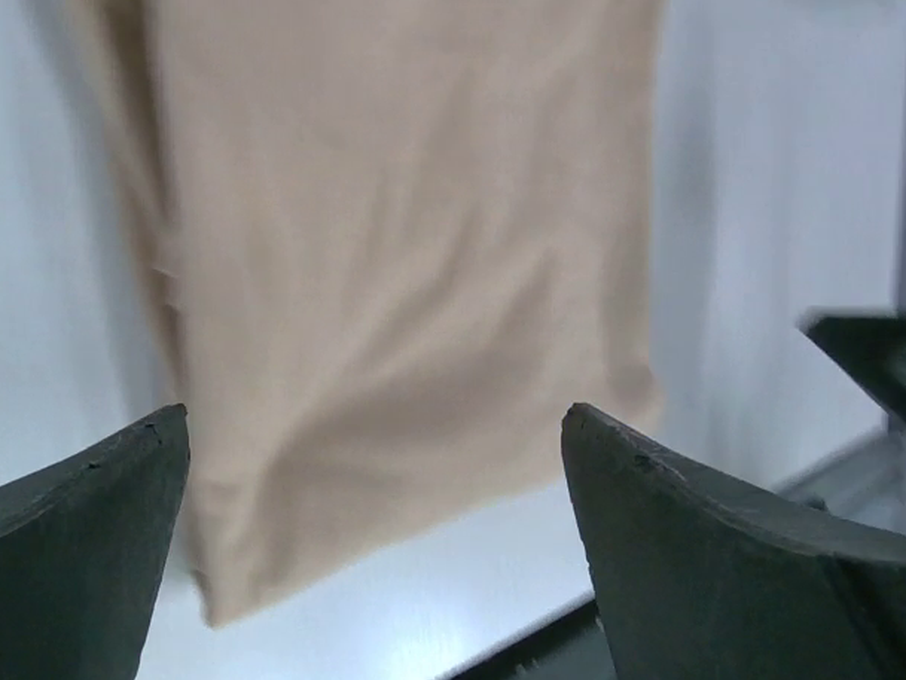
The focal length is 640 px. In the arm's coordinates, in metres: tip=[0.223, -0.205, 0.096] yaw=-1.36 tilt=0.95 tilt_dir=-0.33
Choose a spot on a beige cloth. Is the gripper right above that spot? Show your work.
Beige cloth: at (386, 188)
Spot straight below the gripper: (241, 383)
Error right in the image ≈ 0.055 m
Error up in the image ≈ 0.066 m
Image right, in the arm's axes = (cos(yaw), sin(yaw)) = (cos(-1.36), sin(-1.36)) = (0.209, -0.978)
Image up, in the arm's axes = (-sin(yaw), cos(yaw)) = (0.978, 0.209)
Move = error right * image right + error up * image up = 0.055 * (0.209, -0.978) + 0.066 * (0.978, 0.209) = (0.076, -0.040) m
New position = tip + move = (0.223, -0.205) + (0.076, -0.040) = (0.299, -0.245) m
Length of the move = sqrt(0.076^2 + (-0.040)^2) = 0.086 m
Lined up (within 0.02 m)? 0.086 >= 0.02, so no
